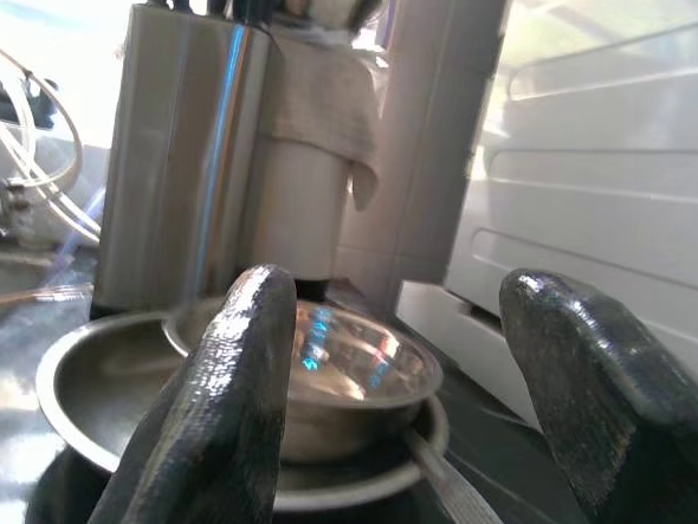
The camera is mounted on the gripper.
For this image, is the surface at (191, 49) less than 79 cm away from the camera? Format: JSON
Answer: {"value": true}
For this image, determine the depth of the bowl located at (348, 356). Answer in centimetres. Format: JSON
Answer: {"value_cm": 30.4}
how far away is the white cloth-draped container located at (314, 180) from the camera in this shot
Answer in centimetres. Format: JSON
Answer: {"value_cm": 49.1}
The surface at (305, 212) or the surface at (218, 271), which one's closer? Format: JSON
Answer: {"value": "surface at (218, 271)"}
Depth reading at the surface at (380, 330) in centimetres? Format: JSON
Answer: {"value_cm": 30.0}
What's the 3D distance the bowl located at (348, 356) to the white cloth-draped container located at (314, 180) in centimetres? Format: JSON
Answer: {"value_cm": 24.0}
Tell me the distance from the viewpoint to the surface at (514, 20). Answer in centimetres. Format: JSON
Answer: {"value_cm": 50.3}
